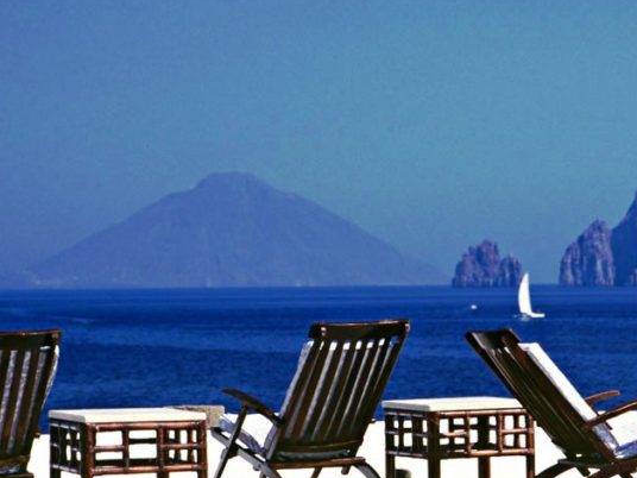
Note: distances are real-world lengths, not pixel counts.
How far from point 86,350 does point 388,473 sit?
57619 millimetres

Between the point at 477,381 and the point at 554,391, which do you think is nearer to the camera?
the point at 554,391

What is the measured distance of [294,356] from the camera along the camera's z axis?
59.3 metres

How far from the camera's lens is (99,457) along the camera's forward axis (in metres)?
9.89

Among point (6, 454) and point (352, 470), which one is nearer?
point (6, 454)

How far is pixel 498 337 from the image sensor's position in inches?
287

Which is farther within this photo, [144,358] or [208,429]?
[144,358]

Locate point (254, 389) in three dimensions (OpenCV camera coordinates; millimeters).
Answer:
(-1876, 4442, 51340)

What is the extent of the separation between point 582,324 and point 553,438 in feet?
236

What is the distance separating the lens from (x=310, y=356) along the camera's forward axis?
7152 millimetres

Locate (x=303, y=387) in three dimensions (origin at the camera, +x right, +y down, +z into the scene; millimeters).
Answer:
(-62, 617, 7232)

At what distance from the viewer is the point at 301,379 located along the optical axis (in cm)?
723

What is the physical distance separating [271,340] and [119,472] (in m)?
62.1

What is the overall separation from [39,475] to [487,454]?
235cm

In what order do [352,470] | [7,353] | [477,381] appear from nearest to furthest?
[7,353] < [352,470] < [477,381]

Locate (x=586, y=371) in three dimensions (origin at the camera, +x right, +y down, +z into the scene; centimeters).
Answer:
(855, 423, 5497)

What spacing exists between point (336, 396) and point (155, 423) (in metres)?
0.79

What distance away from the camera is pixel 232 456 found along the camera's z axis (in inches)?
292

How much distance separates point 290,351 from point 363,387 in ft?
181

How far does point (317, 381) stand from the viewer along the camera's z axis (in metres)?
7.27

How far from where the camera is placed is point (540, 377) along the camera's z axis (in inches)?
283

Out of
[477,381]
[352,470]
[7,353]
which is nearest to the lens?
[7,353]

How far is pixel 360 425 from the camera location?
7487 millimetres
